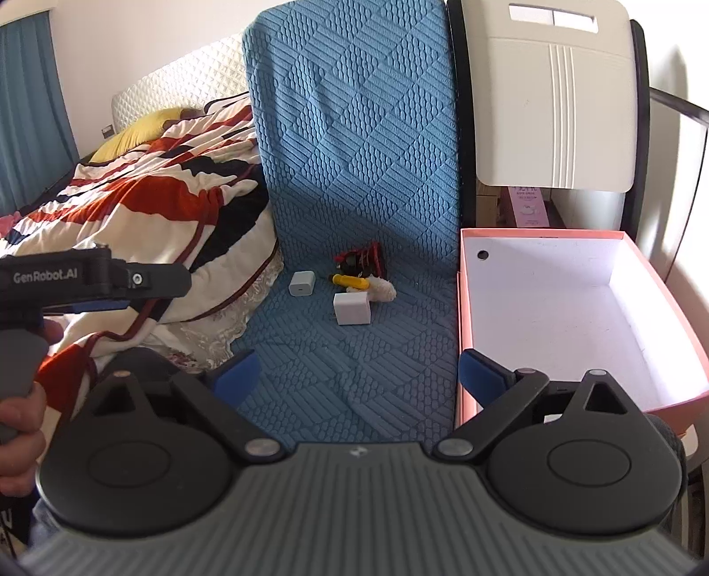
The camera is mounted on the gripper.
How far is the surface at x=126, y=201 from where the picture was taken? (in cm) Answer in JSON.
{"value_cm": 44.8}
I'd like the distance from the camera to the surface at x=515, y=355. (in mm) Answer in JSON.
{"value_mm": 411}
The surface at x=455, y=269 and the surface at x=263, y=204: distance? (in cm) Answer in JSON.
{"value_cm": 37.3}
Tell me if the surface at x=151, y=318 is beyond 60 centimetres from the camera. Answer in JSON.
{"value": false}
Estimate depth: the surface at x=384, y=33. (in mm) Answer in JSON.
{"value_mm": 395}
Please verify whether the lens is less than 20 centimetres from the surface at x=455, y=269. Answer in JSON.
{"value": false}
